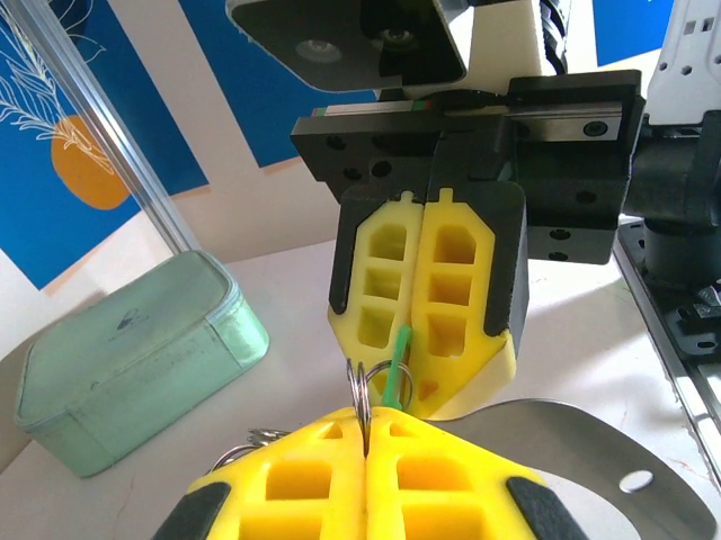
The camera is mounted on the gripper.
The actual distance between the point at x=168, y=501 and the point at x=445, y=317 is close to 0.398 m.
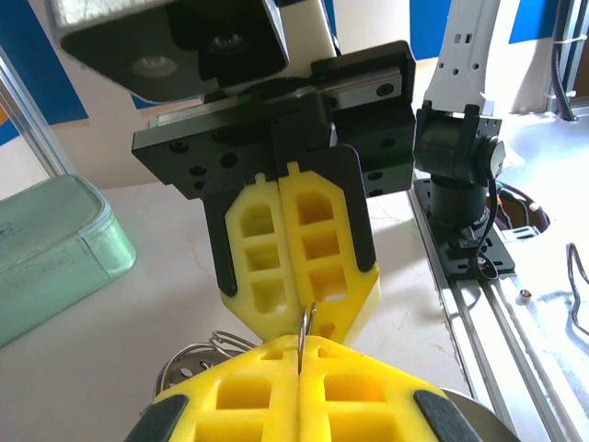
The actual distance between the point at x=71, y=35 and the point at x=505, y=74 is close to 0.738 m.
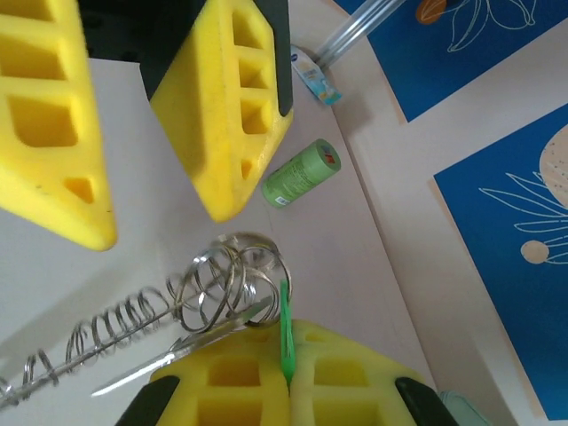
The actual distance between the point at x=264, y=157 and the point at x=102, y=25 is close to 0.070 m.
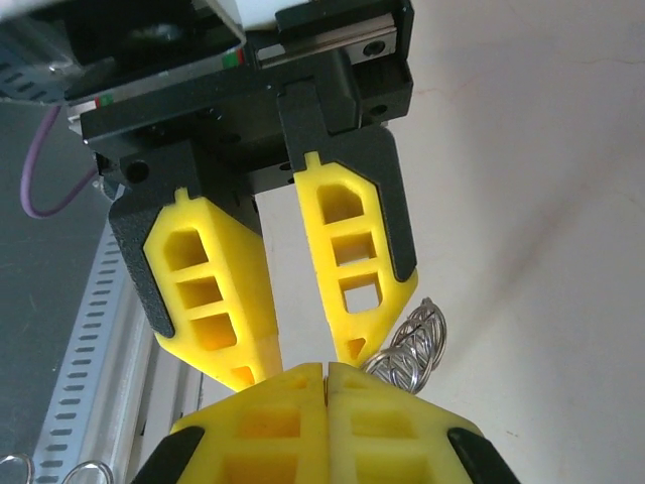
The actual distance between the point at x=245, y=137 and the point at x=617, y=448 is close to 0.302 m.
